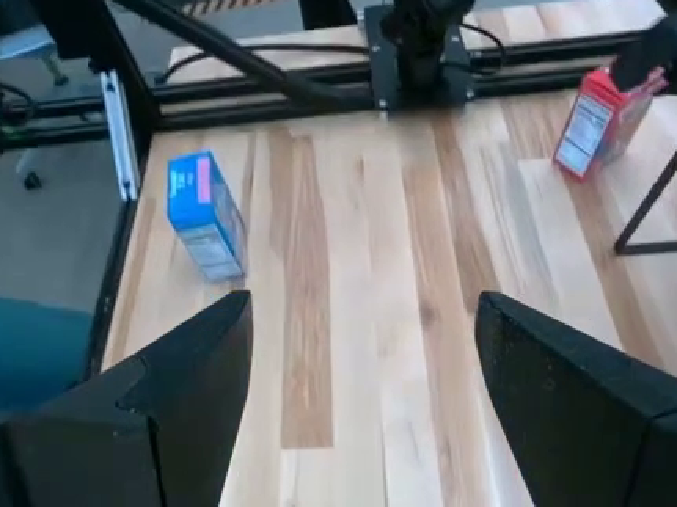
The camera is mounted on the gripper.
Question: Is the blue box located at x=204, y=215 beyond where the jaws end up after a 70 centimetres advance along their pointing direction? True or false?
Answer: false

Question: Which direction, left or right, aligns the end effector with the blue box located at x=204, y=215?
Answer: left

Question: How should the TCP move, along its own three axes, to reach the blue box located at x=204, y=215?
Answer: 11.7 centimetres left, 9.4 centimetres down, 33.5 centimetres forward

